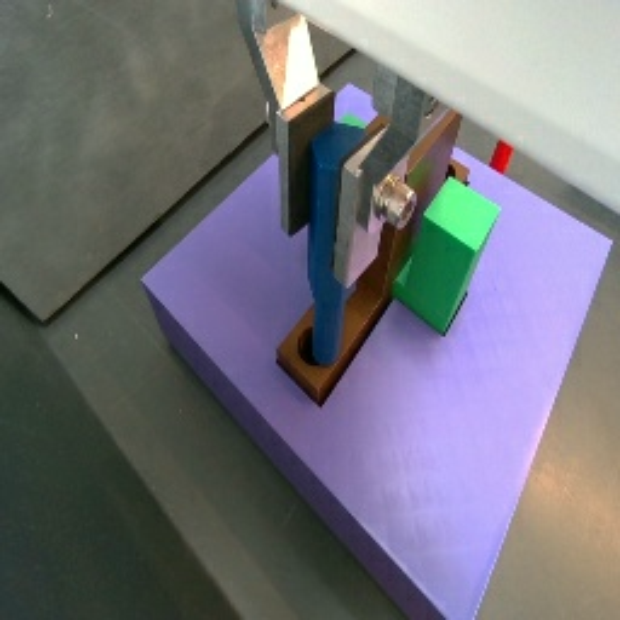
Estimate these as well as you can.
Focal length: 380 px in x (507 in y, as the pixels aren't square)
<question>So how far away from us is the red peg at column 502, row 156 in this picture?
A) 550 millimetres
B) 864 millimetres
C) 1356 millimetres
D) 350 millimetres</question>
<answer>D</answer>
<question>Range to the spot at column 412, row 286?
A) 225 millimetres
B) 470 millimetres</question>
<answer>A</answer>
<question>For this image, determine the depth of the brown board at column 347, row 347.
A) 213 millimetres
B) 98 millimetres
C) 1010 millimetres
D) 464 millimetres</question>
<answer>A</answer>
